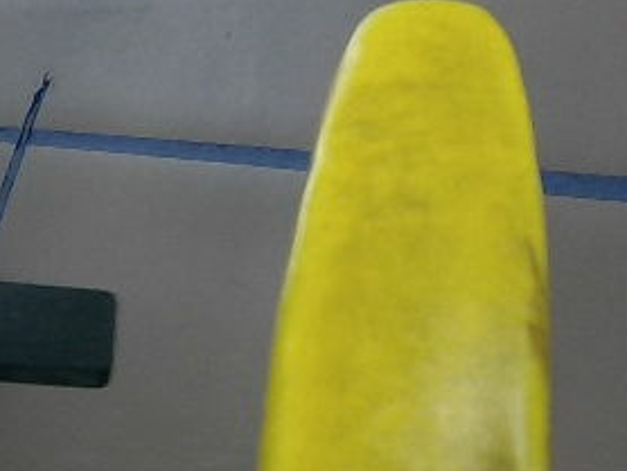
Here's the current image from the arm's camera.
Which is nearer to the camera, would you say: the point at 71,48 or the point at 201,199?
The point at 201,199
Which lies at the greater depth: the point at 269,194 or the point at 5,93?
The point at 5,93
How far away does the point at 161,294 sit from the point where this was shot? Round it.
0.51 metres
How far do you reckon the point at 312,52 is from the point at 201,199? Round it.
0.09 metres
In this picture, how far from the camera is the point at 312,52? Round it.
0.51 metres
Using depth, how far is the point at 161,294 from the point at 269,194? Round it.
0.07 metres
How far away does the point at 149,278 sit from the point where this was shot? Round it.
0.51 metres
